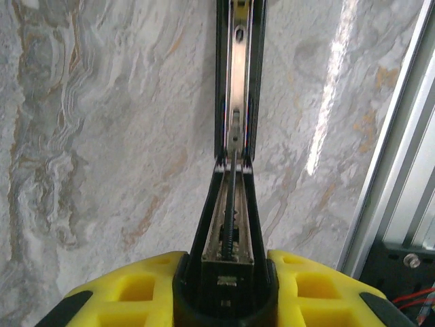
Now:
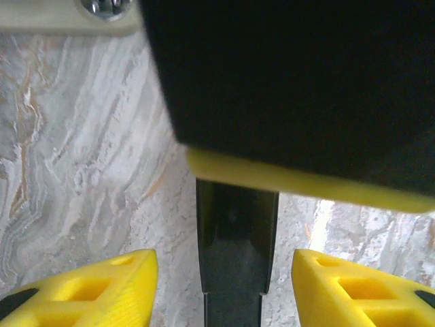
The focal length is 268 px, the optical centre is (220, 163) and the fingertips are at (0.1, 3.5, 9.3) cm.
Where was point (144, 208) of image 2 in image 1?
[168, 63]
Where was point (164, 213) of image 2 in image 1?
[183, 66]
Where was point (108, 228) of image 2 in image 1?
[143, 80]
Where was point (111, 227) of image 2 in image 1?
[145, 79]
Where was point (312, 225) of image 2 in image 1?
[293, 72]
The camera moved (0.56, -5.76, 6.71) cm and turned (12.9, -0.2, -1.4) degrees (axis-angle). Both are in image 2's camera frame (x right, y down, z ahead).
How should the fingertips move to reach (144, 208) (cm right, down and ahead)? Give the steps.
In image 1: (168, 63)
Lens distortion: small
Without the rotation = (168, 63) rotated by (-12.9, 0.2, 1.4) degrees = (173, 126)
Parallax in y = 126 - 208 = -82 px
Pixels from centre = 126 - 163 = -37 px
Depth = (focal length * move down - pixels from centre * move ahead) / parallax = (268 * (-5.76) - (-37) * 6.71) / (-82) = (-1543.68 - (-248.27)) / (-82) = -1295.41 / (-82) = 15.8 cm
Right of the camera = (x - centre x) * depth / focal length = (144 - 220) * 15.8 / 268 = -4.5 cm
Down from the camera = (y - centre y) * depth / focal length = (208 - 163) * 15.8 / 268 = 2.7 cm
Offset = (right, down, depth) - fingertips = (-4.5, 2.7, 15.8) - (0.1, 3.5, 9.3) = (-4.6, -0.8, 6.5) cm
Is that point where the fingertips would close? no
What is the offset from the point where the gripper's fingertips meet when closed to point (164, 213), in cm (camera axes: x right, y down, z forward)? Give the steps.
In image 1: (183, 66)
Lens distortion: small
Without the rotation = (183, 66) rotated by (-12.9, 0.2, 1.4) degrees = (187, 129)
Parallax in y = 129 - 213 = -84 px
Pixels from centre = 129 - 163 = -34 px
Depth = (focal length * move down - pixels from centre * move ahead) / parallax = (268 * (-5.76) - (-34) * 6.71) / (-84) = (-1543.68 - (-228.14)) / (-84) = -1315.54 / (-84) = 15.7 cm
Right of the camera = (x - centre x) * depth / focal length = (164 - 220) * 15.7 / 268 = -3.3 cm
Down from the camera = (y - centre y) * depth / focal length = (213 - 163) * 15.7 / 268 = 2.9 cm
Offset = (right, down, depth) - fingertips = (-3.3, 2.9, 15.7) - (0.1, 3.5, 9.3) = (-3.4, -0.6, 6.4) cm
Is that point where the fingertips would close? no
